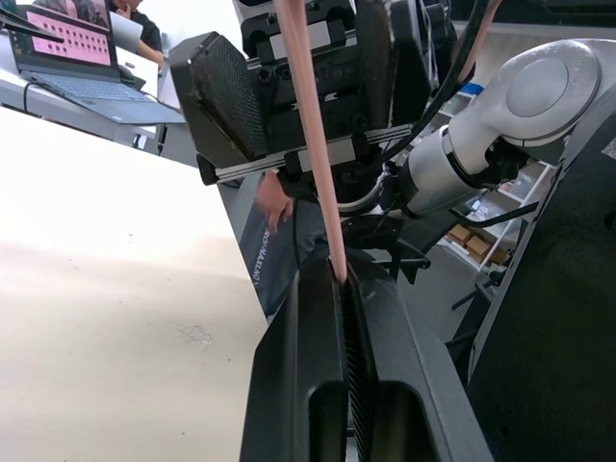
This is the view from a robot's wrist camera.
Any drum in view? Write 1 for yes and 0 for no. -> 0
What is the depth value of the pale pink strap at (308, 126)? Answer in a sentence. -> The z-distance from the camera to the pale pink strap at (308, 126) is 7 cm.
